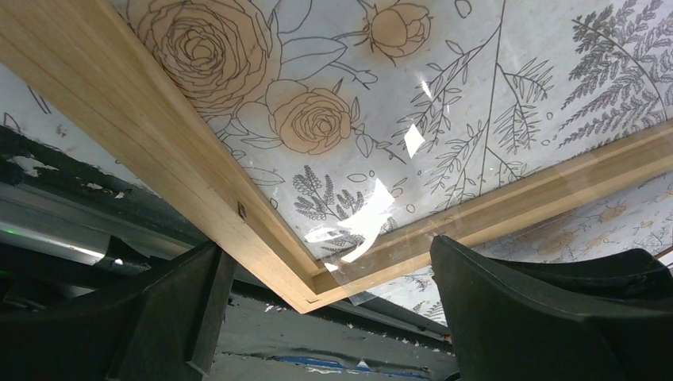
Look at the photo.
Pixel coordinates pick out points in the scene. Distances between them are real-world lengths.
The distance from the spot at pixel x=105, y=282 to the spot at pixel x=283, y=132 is 10.6 cm.
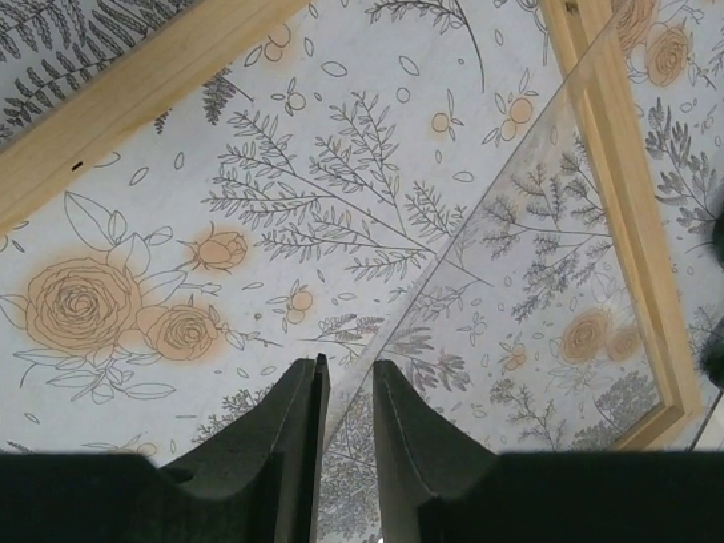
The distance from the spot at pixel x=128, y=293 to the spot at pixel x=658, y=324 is 31.9 cm.
